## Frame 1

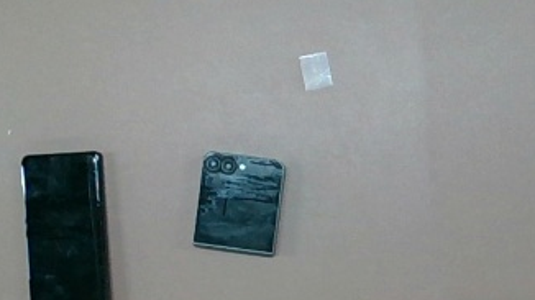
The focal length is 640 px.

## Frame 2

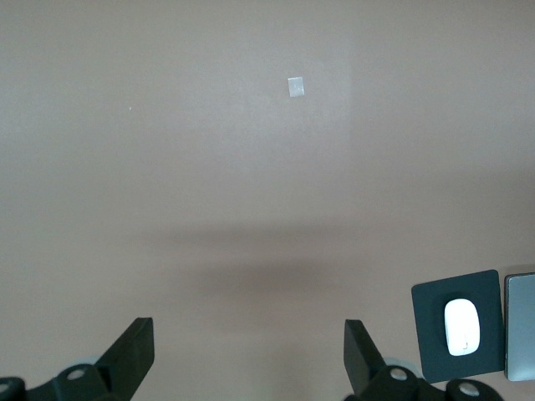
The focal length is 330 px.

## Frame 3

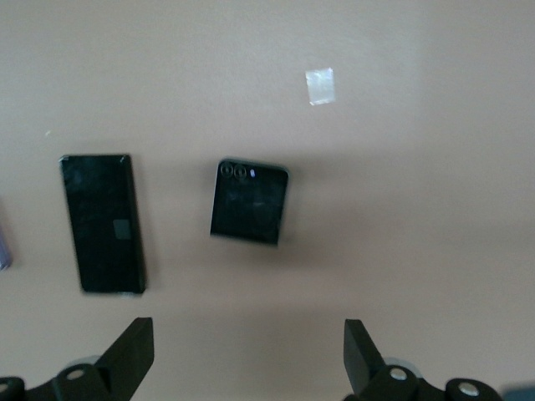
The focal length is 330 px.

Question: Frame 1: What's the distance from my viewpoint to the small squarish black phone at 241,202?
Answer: 55.2 centimetres.

